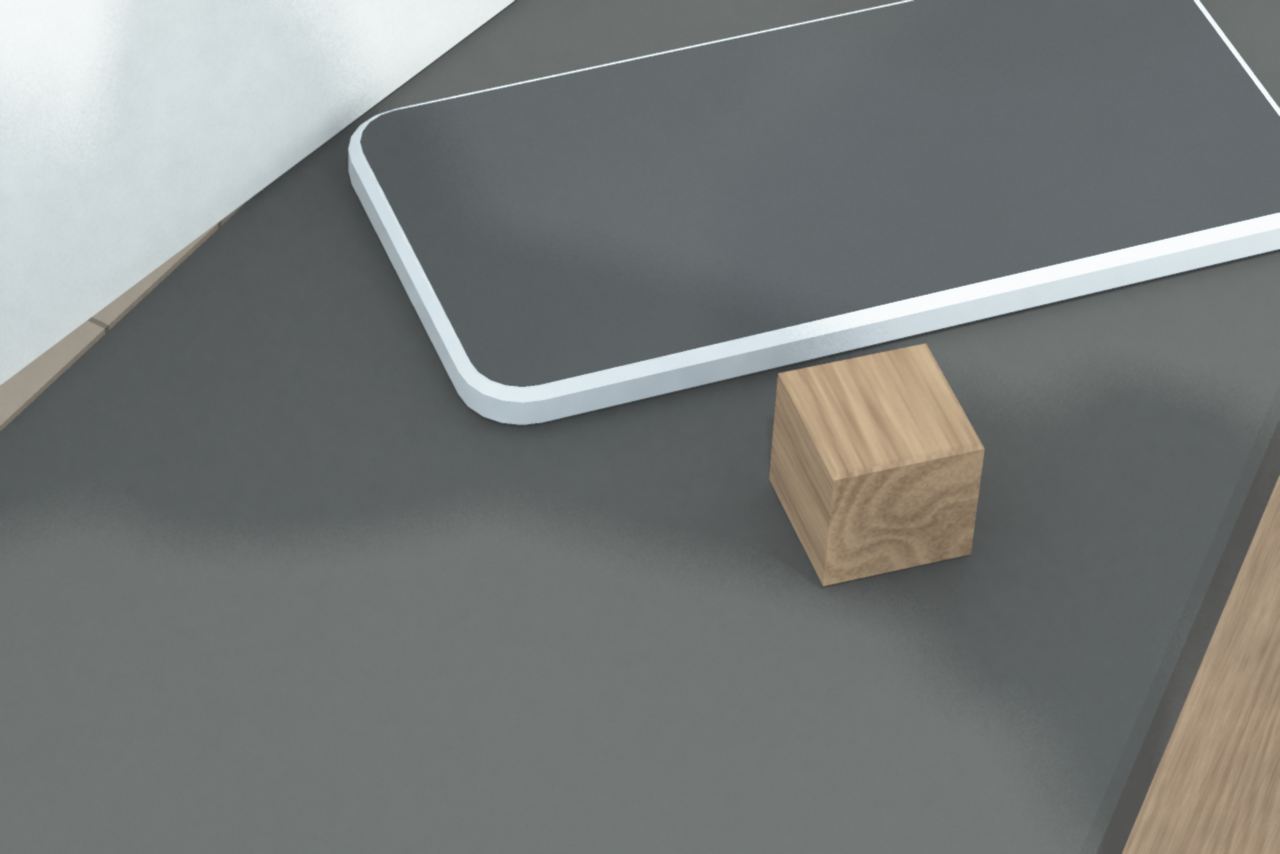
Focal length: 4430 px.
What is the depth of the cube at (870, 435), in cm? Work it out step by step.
Real size ~ 3.4 cm
Edges: (854, 358), (899, 569)
Size in pixels = sqrt((899 - 854)**2 + (569 - 358)**2) = 216 px
Distance from the camera = focal length * real size / size in pixels = 4430 * 3.4 / 216 = 69.7 cm
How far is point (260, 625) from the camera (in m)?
0.687
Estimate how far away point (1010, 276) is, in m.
0.740
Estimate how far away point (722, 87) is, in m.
0.772
